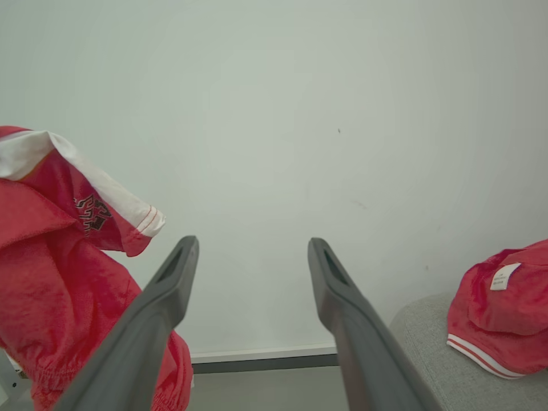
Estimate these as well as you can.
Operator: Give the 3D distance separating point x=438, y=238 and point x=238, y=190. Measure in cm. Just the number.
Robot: 45.5
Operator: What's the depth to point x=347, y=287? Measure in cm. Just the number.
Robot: 8.3
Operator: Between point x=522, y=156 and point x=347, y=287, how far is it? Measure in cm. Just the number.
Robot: 68.3
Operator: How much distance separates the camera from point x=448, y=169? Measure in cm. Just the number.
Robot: 58.7
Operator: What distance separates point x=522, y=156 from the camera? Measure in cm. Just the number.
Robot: 56.6
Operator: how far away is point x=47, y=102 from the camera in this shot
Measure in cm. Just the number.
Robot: 63.3
